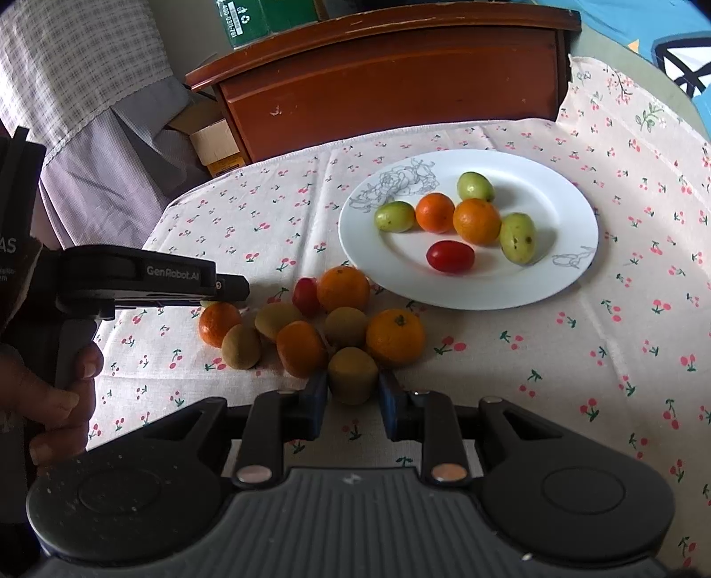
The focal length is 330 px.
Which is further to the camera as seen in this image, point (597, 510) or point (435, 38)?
point (435, 38)

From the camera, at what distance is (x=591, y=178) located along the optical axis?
0.253m

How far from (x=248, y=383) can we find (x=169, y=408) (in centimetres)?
6.6

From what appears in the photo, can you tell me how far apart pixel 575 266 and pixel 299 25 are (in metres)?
0.362

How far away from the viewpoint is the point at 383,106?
1.183ft

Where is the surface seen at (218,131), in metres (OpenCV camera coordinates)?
(-0.237, -0.301, 0.505)

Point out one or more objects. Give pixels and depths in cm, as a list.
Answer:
- brown kiwi (353, 375): 13.7 cm
- white plate (547, 276): 18.0 cm

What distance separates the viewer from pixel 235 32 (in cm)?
28.0

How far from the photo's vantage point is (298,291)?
220 millimetres

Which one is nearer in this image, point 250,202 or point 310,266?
point 310,266

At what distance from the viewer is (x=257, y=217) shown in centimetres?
33.6

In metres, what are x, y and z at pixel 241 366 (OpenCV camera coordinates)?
(-0.069, 0.042, 0.197)

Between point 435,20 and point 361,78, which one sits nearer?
point 435,20

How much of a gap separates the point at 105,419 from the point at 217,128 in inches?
19.88

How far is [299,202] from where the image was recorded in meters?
0.332

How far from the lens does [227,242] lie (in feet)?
1.045

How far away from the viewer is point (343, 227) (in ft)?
0.837

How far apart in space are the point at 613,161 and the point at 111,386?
54.1 centimetres
